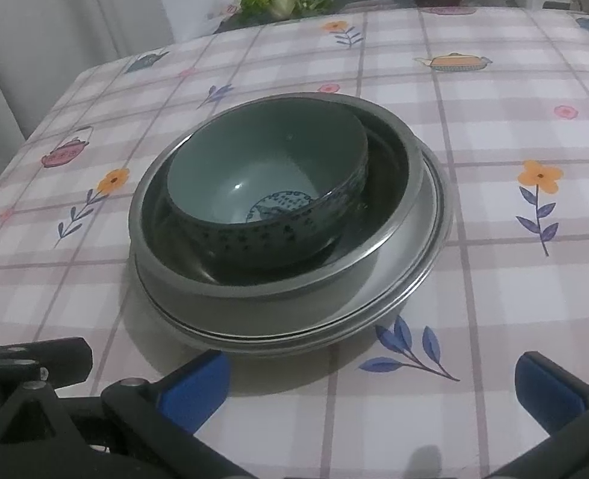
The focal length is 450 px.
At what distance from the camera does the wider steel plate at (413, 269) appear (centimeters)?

Approximately 21.3 cm.

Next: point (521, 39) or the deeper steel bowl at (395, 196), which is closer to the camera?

The deeper steel bowl at (395, 196) is nearer the lens.

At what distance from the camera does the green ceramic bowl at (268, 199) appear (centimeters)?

I'd say 29.4 cm.

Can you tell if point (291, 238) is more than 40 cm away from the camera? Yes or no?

No

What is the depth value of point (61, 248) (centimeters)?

Close to 35.6 cm.

